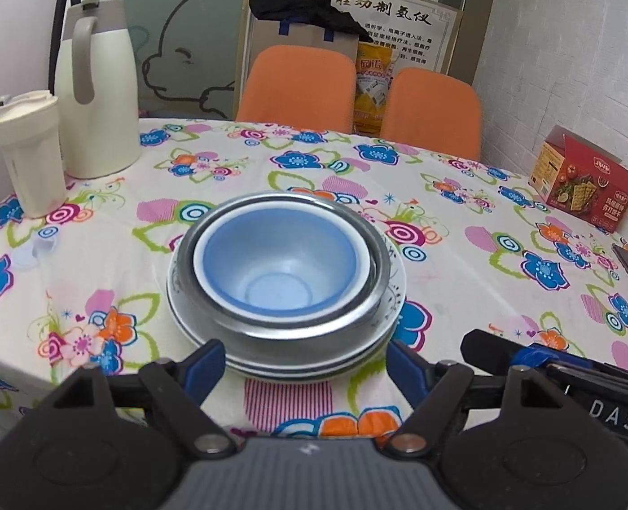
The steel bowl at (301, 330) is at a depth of 180 millimetres.
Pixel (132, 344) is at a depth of 219 millimetres.
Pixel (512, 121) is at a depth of 1034 millimetres.
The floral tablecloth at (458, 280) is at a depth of 333 millimetres.
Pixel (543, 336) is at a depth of 281 millimetres.
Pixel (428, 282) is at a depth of 324 millimetres.
